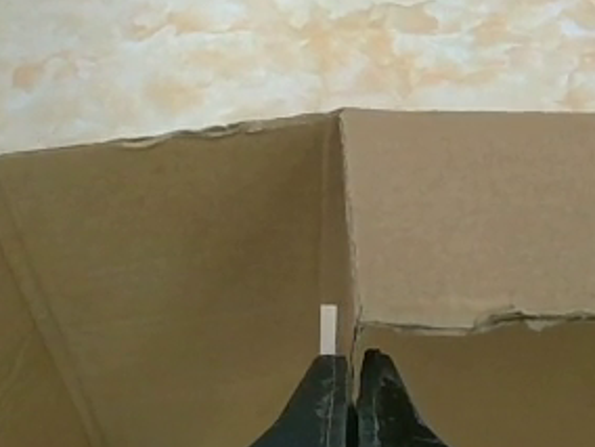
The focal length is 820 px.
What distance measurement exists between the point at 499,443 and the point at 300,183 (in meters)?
0.110

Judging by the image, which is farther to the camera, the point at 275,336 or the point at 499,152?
the point at 275,336

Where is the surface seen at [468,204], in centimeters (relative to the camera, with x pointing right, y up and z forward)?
(2.8, 0.3, 13.1)

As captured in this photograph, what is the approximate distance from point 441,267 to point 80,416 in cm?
13.9

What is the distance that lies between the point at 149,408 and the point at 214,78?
22.7cm

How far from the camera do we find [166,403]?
226mm

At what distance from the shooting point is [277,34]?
0.439 metres

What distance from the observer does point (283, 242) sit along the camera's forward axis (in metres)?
0.189

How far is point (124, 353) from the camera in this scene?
0.213 m

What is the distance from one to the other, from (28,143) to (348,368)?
29.7 cm

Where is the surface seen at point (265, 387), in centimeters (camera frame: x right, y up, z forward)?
(-0.9, -4.5, 22.3)

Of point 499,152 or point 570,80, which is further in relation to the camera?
point 570,80

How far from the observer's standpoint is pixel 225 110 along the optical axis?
0.405 metres

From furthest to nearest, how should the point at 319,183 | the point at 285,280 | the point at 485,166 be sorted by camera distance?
the point at 285,280, the point at 319,183, the point at 485,166

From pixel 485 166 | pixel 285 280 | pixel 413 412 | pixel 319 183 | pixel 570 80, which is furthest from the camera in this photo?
pixel 570 80

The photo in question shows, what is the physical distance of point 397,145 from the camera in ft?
0.474

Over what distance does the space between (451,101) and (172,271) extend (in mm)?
251

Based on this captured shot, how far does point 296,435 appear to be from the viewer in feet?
0.334

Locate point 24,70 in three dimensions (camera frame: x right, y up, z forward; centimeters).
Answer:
(-13.6, 7.6, 42.2)

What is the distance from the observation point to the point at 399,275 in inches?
4.67

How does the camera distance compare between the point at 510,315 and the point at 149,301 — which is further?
the point at 149,301

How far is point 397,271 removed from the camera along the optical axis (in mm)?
120

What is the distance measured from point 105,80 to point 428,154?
0.305 m
